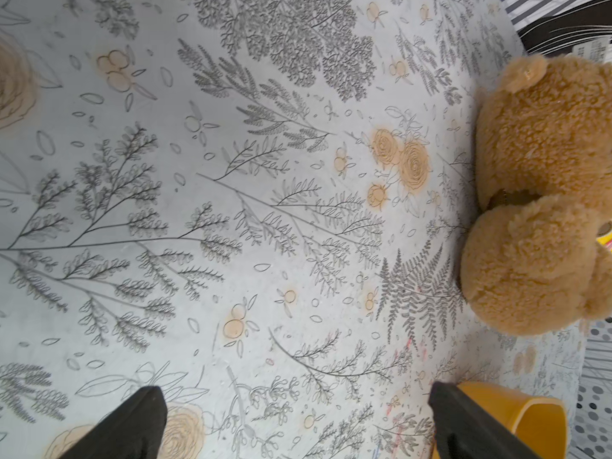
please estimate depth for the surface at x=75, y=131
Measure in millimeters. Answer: 127 millimeters.
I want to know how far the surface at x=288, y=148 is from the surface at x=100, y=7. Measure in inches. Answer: Around 4.5 inches.
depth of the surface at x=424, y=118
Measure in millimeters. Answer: Estimated at 276 millimeters.
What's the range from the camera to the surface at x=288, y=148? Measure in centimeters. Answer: The surface at x=288, y=148 sits about 19.3 centimeters away.
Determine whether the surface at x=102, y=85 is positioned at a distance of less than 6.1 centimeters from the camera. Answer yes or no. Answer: No.
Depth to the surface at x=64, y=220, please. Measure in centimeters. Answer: It's 12.5 centimeters away.
